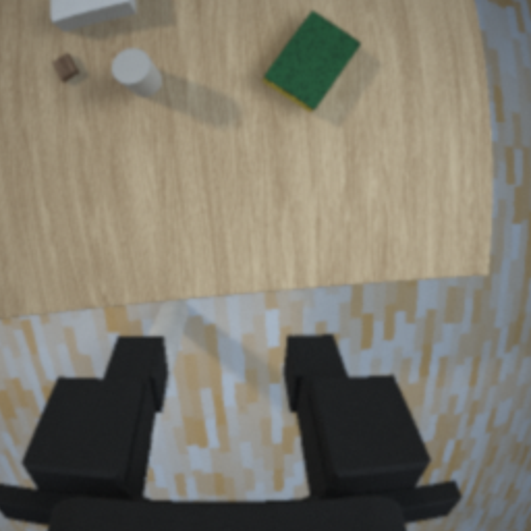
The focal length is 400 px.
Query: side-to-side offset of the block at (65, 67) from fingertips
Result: Left: 17.6 cm
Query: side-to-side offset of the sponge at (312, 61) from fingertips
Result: Right: 9.0 cm
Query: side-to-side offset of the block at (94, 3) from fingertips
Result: Left: 13.6 cm
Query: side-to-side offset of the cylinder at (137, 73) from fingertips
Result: Left: 8.0 cm
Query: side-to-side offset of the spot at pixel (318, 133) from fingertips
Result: Right: 10.3 cm
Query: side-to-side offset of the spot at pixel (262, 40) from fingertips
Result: Right: 4.1 cm
